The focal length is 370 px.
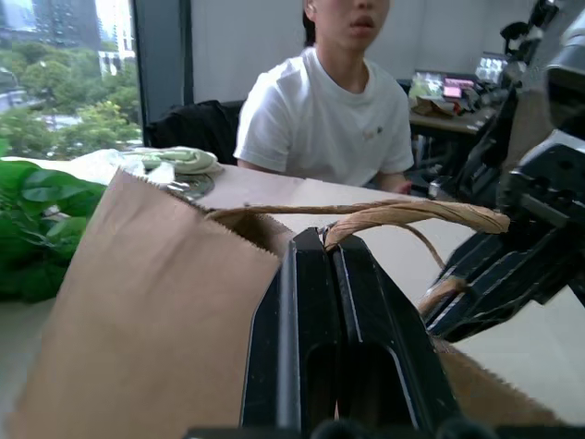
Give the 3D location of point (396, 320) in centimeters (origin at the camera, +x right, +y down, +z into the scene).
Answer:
(1.8, 1.8, 6.4)

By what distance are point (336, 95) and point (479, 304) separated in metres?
0.817

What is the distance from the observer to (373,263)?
0.247 feet

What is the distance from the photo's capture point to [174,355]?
10.8 centimetres

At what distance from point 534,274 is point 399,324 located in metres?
0.104

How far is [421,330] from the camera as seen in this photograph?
0.064 meters

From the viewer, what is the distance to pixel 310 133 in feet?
2.908

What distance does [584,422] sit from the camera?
25.0 centimetres

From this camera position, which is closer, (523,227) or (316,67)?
(523,227)

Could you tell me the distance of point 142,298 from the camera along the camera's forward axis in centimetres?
11.7

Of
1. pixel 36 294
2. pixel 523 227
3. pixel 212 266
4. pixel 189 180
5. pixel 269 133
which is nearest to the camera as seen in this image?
pixel 212 266

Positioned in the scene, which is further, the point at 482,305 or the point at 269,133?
the point at 269,133

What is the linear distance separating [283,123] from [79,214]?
589 mm

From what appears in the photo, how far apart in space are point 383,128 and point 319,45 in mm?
257

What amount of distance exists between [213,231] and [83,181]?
0.313 meters

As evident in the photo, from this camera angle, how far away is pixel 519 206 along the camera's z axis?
0.152m

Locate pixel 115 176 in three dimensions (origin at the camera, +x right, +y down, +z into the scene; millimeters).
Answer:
(-73, -18, 149)

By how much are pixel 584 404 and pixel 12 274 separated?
0.476 meters

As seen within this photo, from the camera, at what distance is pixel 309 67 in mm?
864

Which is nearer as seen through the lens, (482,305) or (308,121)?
(482,305)

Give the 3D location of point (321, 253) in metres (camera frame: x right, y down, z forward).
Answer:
(0.006, 0.007, 0.077)

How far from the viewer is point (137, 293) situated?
119mm

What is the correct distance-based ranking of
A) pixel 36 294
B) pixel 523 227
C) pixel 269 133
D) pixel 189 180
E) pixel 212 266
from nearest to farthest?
pixel 212 266 → pixel 523 227 → pixel 36 294 → pixel 189 180 → pixel 269 133
